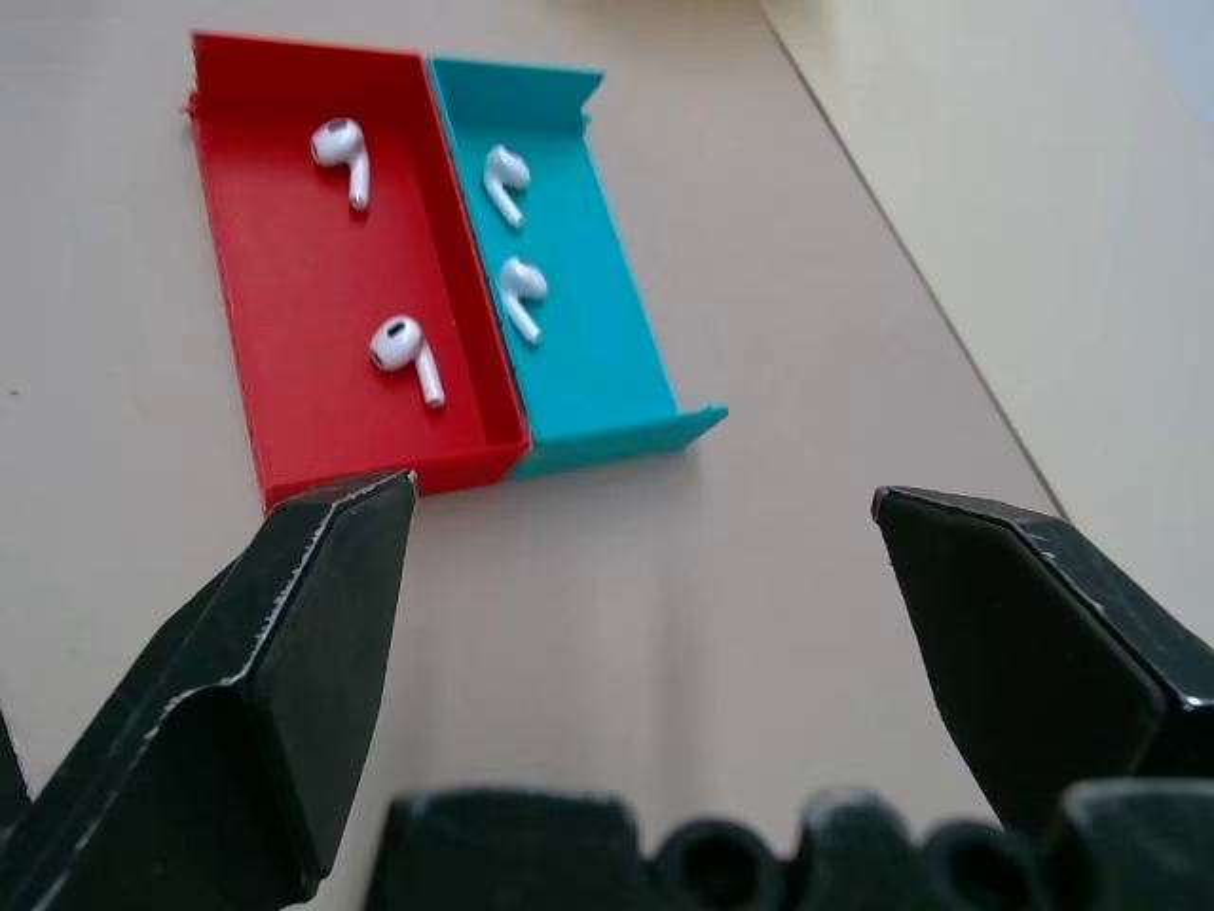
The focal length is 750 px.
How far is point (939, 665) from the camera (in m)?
0.089
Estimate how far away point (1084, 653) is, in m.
0.064
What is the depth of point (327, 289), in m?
0.245
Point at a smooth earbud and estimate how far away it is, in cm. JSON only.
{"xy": [507, 169], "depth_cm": 28.0}
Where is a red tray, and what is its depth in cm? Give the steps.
Pixel: (313, 274)
Edges: (222, 281), (468, 235)
Apparent size = sqrt((468 - 222)**2 + (281 - 235)**2) = 250 px
Real size ~ 7.8 cm
Depth = focal length * real size / apparent size = 750 * 7.8 / 250 = 23.4 cm
